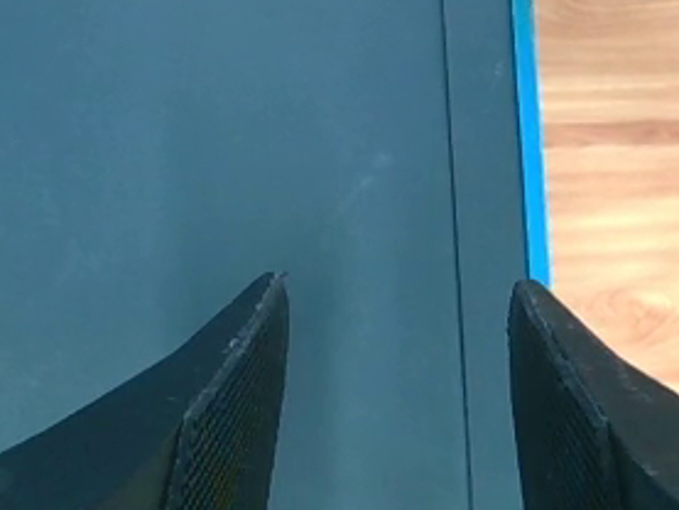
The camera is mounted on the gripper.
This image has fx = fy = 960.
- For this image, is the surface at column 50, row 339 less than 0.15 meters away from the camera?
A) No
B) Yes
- A
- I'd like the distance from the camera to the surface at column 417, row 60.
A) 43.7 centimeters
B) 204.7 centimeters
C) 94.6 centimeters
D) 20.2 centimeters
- D
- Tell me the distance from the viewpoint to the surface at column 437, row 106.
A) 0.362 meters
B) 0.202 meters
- B
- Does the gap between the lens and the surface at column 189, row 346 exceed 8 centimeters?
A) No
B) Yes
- B
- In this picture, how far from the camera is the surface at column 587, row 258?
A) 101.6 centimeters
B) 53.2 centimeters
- B
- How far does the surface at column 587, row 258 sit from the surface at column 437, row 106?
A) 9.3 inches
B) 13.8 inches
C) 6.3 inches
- B
